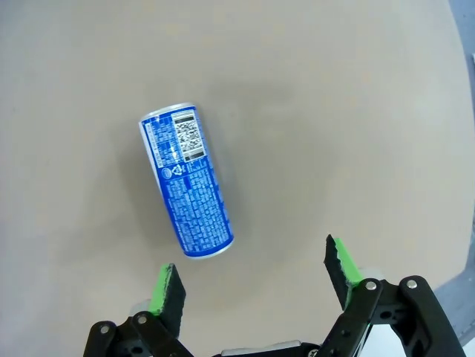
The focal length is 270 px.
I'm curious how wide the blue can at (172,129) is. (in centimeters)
Approximately 4.9 cm
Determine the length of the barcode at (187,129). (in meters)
Approximately 0.040 m
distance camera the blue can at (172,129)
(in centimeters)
Approximately 20.6 cm
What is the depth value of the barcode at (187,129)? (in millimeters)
Approximately 213 mm
